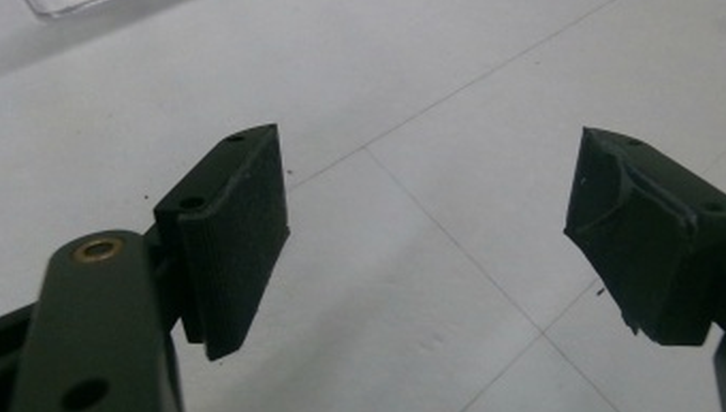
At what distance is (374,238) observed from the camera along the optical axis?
15.8cm

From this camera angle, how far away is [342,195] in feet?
0.548

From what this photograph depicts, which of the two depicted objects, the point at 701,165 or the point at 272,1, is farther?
the point at 272,1

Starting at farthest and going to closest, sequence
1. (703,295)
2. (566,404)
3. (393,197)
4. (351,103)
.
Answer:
1. (351,103)
2. (393,197)
3. (566,404)
4. (703,295)

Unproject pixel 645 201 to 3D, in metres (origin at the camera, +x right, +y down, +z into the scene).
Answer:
(0.052, -0.001, 0.081)

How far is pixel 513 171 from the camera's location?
17.3 centimetres

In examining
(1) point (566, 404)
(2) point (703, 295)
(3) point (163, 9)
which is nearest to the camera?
(2) point (703, 295)

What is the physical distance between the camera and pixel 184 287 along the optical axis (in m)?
0.082

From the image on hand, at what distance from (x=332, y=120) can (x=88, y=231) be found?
9.2 cm

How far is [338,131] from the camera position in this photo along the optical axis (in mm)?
182

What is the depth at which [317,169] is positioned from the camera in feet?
0.566

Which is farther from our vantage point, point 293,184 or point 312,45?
point 312,45

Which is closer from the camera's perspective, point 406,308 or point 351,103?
point 406,308

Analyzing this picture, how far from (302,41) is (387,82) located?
0.044 m

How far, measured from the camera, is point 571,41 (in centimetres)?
21.2

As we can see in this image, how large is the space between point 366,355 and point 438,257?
1.58 inches

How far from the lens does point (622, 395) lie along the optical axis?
13.2 centimetres

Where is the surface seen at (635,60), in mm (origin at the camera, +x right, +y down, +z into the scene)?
(128, -68, 207)

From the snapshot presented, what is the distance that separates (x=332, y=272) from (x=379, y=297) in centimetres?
1.7

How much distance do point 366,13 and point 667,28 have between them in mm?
151

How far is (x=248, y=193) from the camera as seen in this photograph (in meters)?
0.092

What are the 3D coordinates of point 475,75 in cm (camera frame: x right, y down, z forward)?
(4.9, -5.7, 19.9)

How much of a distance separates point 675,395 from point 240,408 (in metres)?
0.128
